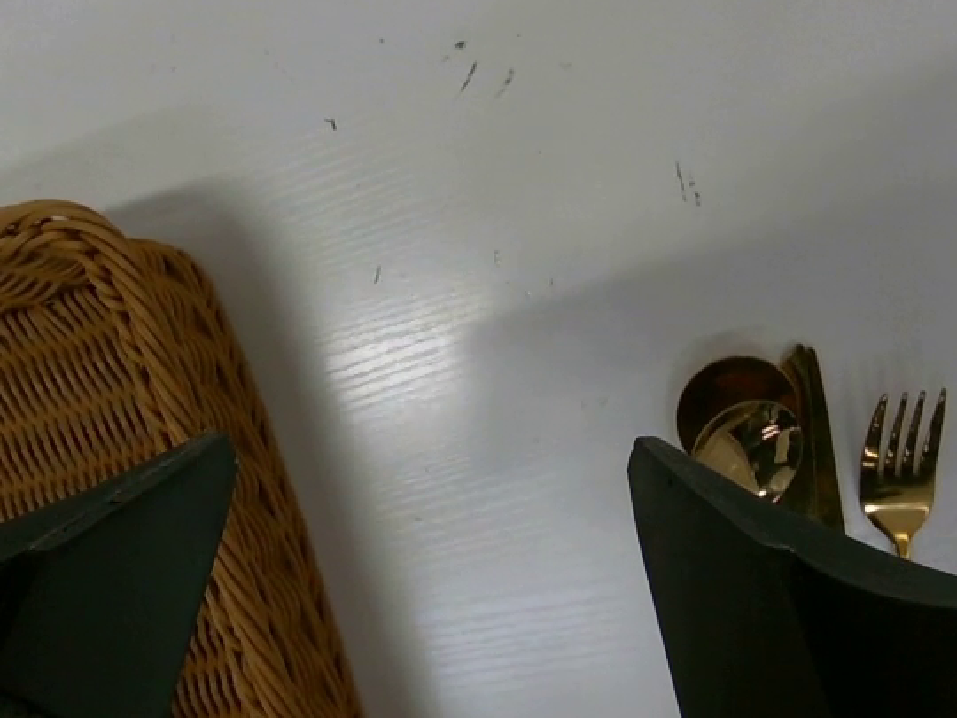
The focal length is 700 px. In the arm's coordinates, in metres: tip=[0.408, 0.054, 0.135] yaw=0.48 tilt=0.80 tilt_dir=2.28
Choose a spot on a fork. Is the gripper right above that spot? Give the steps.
Fork: pixel (897, 490)
Going straight down, the gripper lands at: (512, 385)
Error right in the image ≈ 0.132 m
Error up in the image ≈ -0.032 m
Image right, in the arm's axes = (cos(yaw), sin(yaw)) = (cos(0.48), sin(0.48)) = (0.887, 0.462)
Image up, in the arm's axes = (-sin(yaw), cos(yaw)) = (-0.462, 0.887)
Move = error right · image right + error up · image up = 0.132 · (0.887, 0.462) + (-0.032) · (-0.462, 0.887) = (0.132, 0.033) m
New position = tip + move = (0.408, 0.054) + (0.132, 0.033) = (0.540, 0.087) m
Distance to move = √(0.132² + 0.033²) = 0.136 m
Lined up (within 0.02 m)? 0.136 ≥ 0.02, so no
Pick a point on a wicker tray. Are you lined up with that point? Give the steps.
Wicker tray: pixel (52, 350)
Going straight down, the gripper lands at: (512, 385)
Error right in the image ≈ -0.194 m
Error up in the image ≈ 0.010 m
Image right, in the arm's axes = (cos(yaw), sin(yaw)) = (cos(0.48), sin(0.48)) = (0.887, 0.462)
Image up, in the arm's axes = (-sin(yaw), cos(yaw)) = (-0.462, 0.887)
Move = error right · image right + error up · image up = -0.194 · (0.887, 0.462) + 0.010 · (-0.462, 0.887) = (-0.177, -0.081) m
New position = tip + move = (0.408, 0.054) + (-0.177, -0.081) = (0.231, -0.027) m
Distance to move = √((-0.177)² + (-0.081)²) = 0.195 m
Lined up (within 0.02 m)? 0.195 ≥ 0.02, so no
